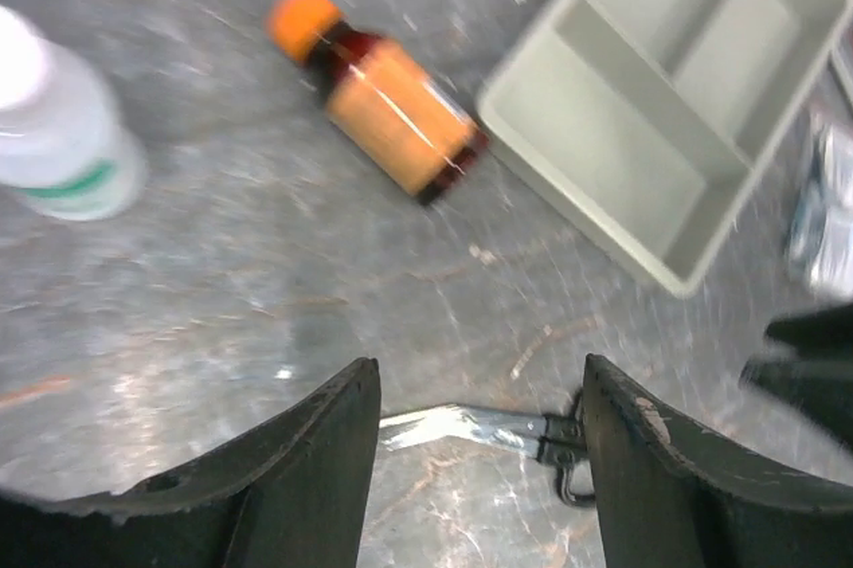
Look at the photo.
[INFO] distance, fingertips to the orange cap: 172 mm
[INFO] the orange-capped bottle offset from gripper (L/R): 37 mm to the left
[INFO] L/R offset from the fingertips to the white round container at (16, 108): 117 mm to the left
